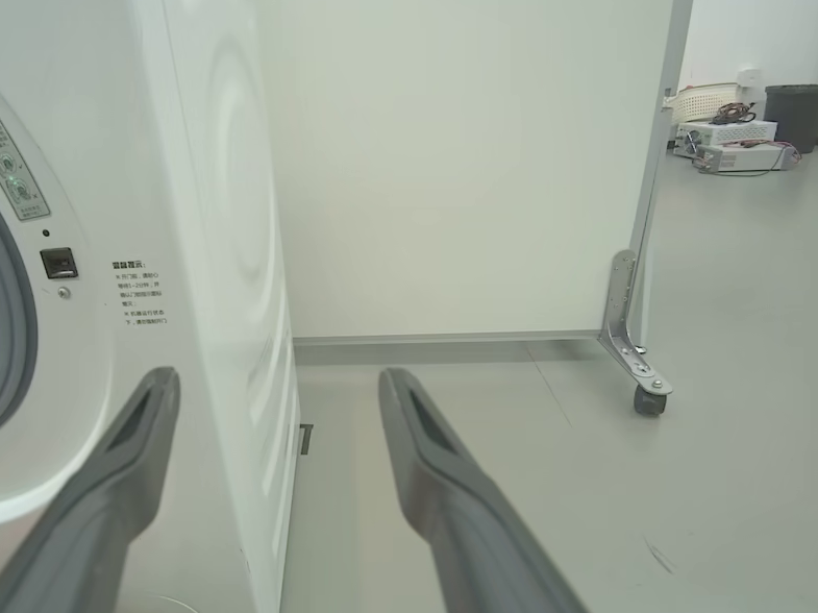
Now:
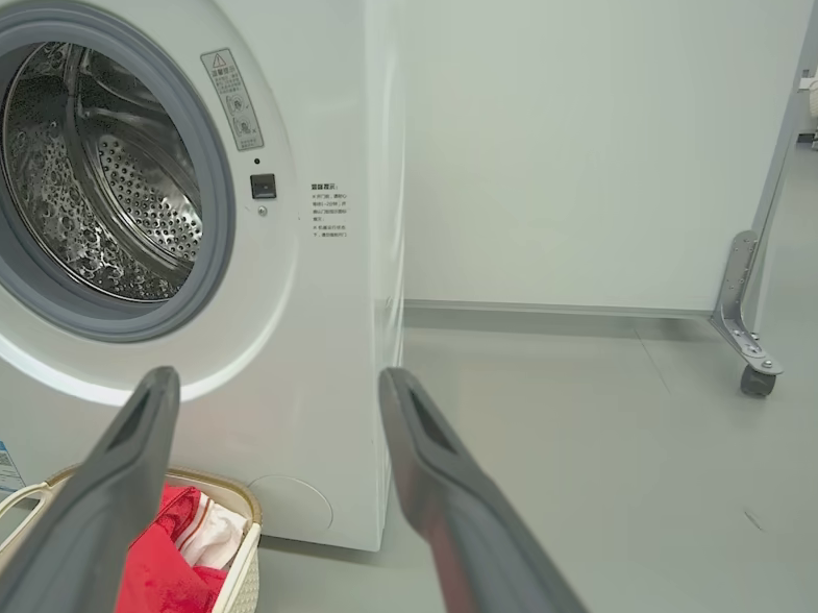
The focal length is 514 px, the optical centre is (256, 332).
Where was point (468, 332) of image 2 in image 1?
[367, 366]
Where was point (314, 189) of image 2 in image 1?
[116, 268]
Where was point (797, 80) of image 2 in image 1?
[660, 99]
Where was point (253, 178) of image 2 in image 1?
[45, 254]
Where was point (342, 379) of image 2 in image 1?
[192, 485]
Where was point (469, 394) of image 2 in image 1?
[369, 440]
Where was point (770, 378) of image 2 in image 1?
[661, 399]
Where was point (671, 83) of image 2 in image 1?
[540, 107]
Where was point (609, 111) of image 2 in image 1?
[482, 137]
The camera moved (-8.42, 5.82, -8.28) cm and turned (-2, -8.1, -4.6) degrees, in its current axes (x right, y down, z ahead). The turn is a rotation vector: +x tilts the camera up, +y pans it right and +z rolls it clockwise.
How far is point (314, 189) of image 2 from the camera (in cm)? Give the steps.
Same point in image 1: (116, 268)
Lens distortion: small
Corrected for the turn = (116, 268) rotated by (2, 8.1, 4.6) degrees = (197, 244)
Disparity in x = 197 - 314 = -117 px
Pixels from centre = 197 - 256 = -59 px
Depth = (focal length × move right - pixels from centre × move ahead) / disparity = (514 × (-8.42) - (-59) × (-8.28)) / (-117) = (-4327.88 - 488.52) / (-117) = -4816.4 / (-117) = 41.2 cm
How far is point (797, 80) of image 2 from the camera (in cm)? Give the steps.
Same point in image 1: (660, 99)
Lens distortion: too large to triangulate
Estimated depth ≈ 70.2 cm
